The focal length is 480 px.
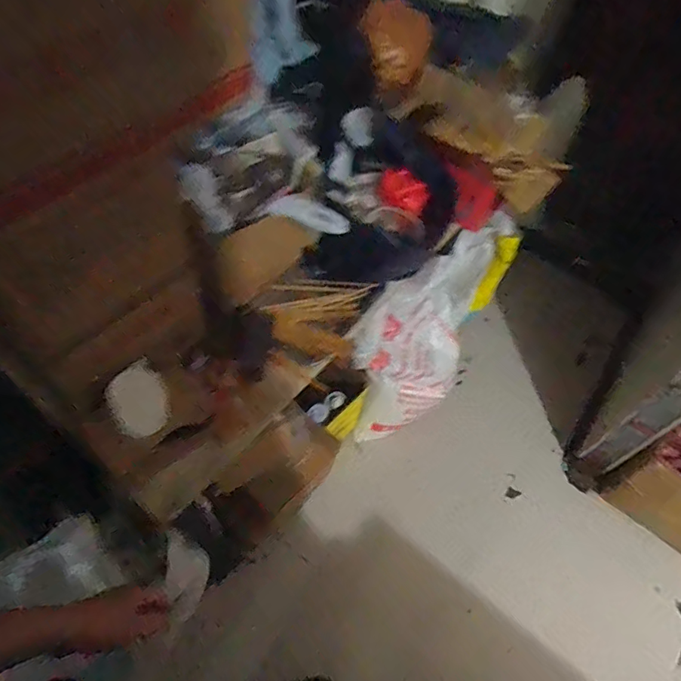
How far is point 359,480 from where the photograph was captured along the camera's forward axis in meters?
1.835

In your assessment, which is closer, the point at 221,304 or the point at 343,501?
the point at 221,304

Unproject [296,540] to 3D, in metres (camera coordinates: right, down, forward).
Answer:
(-0.140, 0.636, 1.520)

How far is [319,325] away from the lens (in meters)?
1.072

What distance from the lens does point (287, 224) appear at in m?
0.967

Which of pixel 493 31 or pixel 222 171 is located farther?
pixel 493 31

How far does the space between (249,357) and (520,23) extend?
160.9 cm

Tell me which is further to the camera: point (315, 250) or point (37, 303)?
point (315, 250)

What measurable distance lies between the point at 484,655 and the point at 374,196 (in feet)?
4.390

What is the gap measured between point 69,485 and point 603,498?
5.415ft

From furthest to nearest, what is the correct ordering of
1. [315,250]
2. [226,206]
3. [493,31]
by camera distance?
[493,31]
[315,250]
[226,206]

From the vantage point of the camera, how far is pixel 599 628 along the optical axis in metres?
1.492

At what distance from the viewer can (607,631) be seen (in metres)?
1.483

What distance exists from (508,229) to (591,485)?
0.942 metres

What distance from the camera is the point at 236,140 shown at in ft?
3.019

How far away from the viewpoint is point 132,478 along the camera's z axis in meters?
0.816

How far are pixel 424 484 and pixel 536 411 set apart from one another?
1.661 feet

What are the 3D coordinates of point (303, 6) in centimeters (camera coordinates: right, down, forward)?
(-7.4, -66.0, 94.3)

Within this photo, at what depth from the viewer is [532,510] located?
167.3cm

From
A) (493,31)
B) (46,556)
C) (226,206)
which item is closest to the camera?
(46,556)

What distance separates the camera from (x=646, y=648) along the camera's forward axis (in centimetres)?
143.7

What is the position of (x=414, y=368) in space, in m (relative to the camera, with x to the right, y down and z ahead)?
(0.231, 0.086, 1.485)

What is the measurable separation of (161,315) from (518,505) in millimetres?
1409
